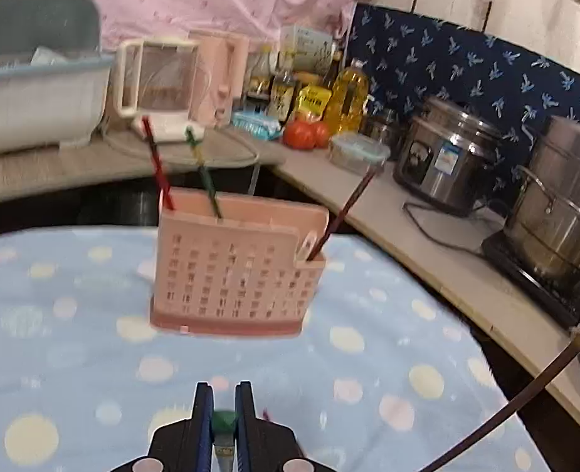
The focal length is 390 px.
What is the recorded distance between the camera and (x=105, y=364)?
34.3 centimetres

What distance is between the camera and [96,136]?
725mm

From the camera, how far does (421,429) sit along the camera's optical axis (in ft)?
1.273

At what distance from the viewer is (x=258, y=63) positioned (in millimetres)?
1192

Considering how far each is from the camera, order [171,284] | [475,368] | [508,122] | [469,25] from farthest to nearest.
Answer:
[469,25]
[508,122]
[475,368]
[171,284]

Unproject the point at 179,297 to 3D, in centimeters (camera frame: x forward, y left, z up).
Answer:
(39.9, 11.9, -6.5)

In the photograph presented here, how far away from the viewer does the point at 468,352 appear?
1.799 feet

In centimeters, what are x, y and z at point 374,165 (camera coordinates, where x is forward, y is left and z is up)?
(96.0, -21.8, 18.1)

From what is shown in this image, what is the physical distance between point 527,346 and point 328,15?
123.3 centimetres

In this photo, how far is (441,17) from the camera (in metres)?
1.158

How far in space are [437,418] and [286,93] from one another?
101.9 centimetres

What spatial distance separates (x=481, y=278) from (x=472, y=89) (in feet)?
2.226

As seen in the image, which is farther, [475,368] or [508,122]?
[508,122]

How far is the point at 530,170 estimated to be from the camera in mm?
710

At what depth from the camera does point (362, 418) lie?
1.251 ft

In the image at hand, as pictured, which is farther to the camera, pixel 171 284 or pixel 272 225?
pixel 272 225

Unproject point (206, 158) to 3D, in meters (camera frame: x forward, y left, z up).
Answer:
(0.745, 0.161, 0.156)

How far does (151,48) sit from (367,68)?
2.917 ft

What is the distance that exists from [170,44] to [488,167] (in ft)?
2.599

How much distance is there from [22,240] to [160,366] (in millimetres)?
316

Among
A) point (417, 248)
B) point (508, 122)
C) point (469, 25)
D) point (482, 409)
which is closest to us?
point (482, 409)

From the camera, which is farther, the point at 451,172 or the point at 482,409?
the point at 451,172

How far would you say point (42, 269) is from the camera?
1.424 feet
